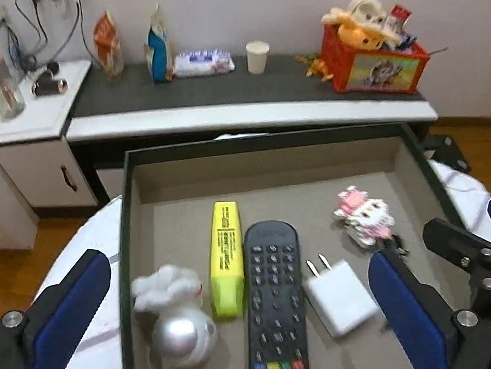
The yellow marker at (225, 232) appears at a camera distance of 26 cm.
